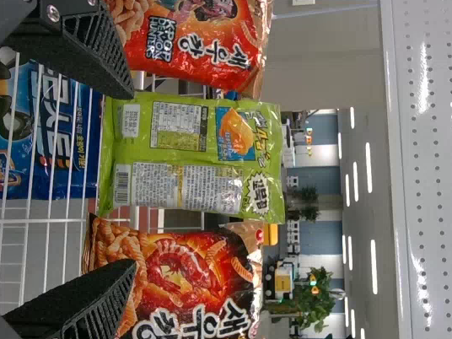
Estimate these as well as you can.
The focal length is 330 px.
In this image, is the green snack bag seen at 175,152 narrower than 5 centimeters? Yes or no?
No

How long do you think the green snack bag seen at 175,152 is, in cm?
21.8 centimeters

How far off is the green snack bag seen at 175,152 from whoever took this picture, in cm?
38.7 centimeters

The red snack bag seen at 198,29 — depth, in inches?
16.2 inches

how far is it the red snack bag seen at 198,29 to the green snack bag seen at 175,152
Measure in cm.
15.8 centimeters

